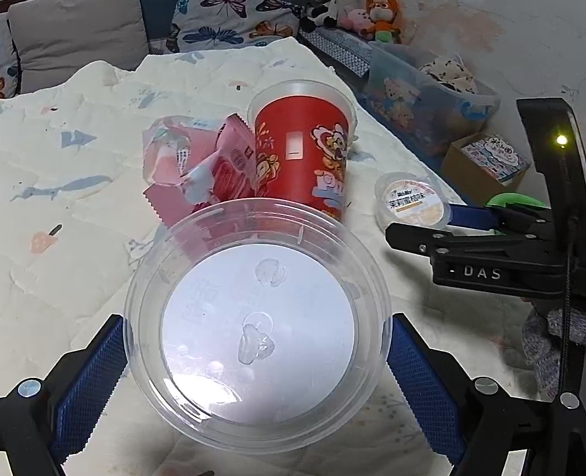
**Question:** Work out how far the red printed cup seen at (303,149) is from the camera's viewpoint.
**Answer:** 22.2 cm

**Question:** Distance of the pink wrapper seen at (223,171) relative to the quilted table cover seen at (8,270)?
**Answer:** 18.6 cm

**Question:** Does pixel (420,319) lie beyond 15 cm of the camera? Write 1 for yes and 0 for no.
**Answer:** 1

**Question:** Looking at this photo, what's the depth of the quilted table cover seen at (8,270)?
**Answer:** 19.1 cm

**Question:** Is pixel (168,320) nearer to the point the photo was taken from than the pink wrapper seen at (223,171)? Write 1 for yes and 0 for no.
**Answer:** 1

